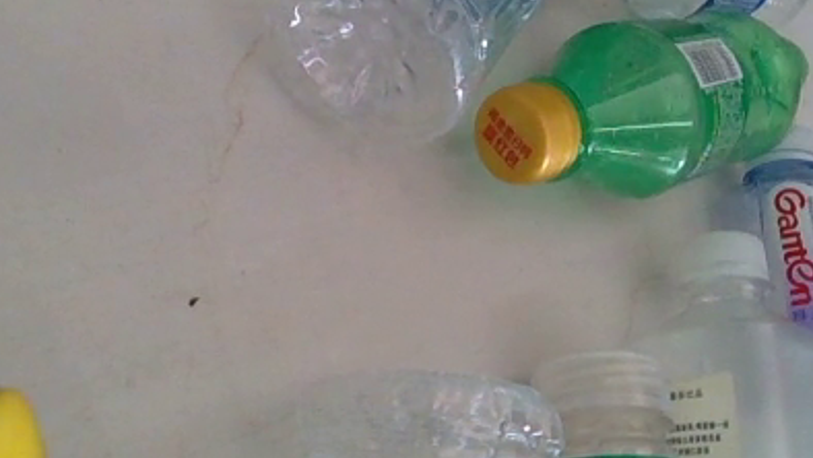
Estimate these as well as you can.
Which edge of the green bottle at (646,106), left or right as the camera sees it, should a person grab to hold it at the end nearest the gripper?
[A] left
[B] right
A
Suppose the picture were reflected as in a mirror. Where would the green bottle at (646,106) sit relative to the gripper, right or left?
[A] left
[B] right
A
